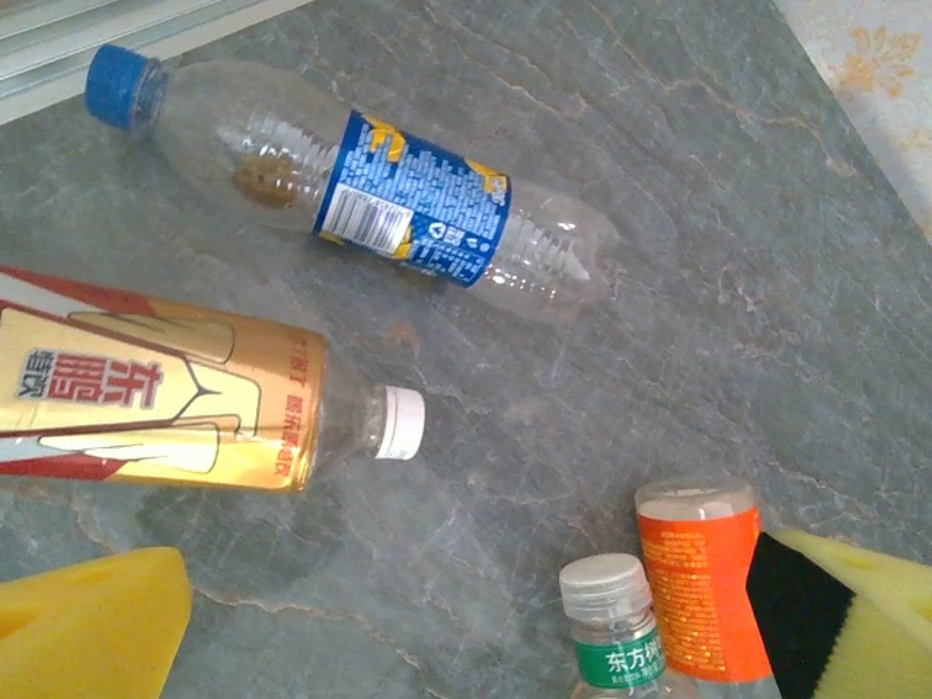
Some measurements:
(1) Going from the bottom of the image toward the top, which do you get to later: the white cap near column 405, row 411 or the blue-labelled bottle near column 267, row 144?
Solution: the blue-labelled bottle
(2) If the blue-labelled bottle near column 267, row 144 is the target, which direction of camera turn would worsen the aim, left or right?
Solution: right
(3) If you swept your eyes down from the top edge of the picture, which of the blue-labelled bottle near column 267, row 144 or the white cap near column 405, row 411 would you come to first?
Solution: the blue-labelled bottle
